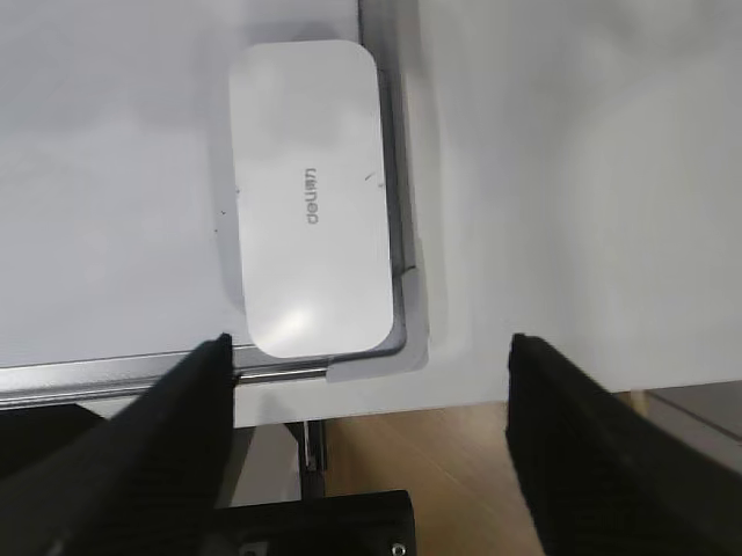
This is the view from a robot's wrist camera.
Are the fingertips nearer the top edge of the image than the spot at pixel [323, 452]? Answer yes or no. Yes.
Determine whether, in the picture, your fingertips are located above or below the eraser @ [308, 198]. Below.
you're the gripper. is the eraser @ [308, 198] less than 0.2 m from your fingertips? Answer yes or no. Yes.
